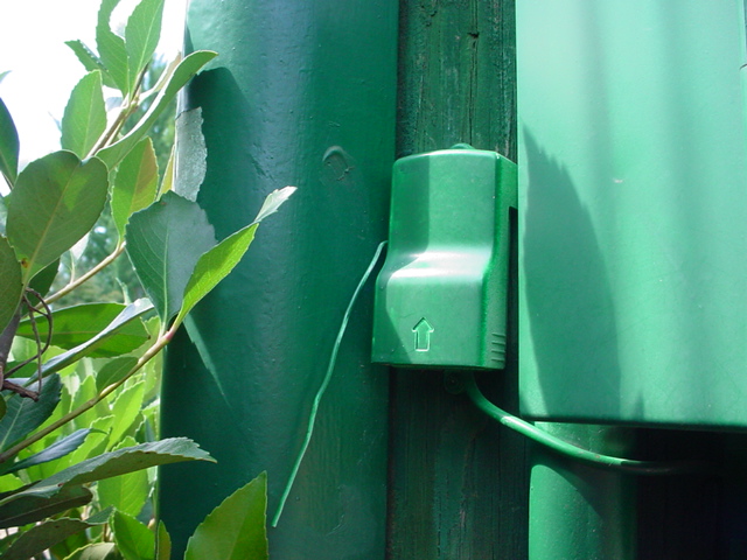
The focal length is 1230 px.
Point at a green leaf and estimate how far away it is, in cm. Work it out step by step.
Pixel: (128, 461)
Opposite edges: (30, 489), (199, 447)
Apparent size = √((199 − 30)² + (489 − 447)²) = 174 px
Physical size ≈ 7.0 cm
Distance = focal length × physical size ÷ apparent size = 1230 × 7.0 ÷ 174 = 49.5 cm
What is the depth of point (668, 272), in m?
0.514
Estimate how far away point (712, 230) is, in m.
0.507
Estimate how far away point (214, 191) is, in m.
0.596
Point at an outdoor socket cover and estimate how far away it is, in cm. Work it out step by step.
Pixel: (447, 261)
Opposite edges: (431, 366), (463, 147)
Apparent size = √((463 − 431)² + (366 − 147)²) = 221 px
Physical size ≈ 10.5 cm
Distance = focal length × physical size ÷ apparent size = 1230 × 10.5 ÷ 221 = 58.4 cm
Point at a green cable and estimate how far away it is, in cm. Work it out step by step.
Pixel: (323, 384)
Opposite edges: (274, 526), (382, 242)
Apparent size = √((382 − 274)² + (526 − 242)²) = 304 px
Physical size ≈ 14.2 cm
Distance = focal length × physical size ÷ apparent size = 1230 × 14.2 ÷ 304 = 57.5 cm
